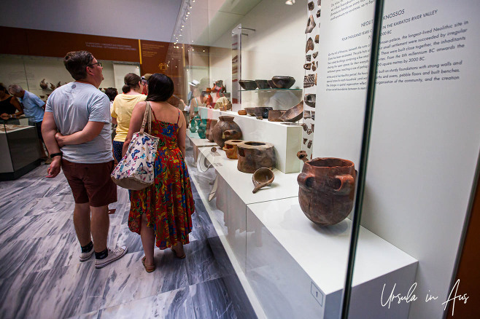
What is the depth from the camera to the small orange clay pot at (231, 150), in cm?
227.5
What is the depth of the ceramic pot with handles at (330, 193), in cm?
92.2
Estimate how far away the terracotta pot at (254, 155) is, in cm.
186.9
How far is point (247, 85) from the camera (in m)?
2.58
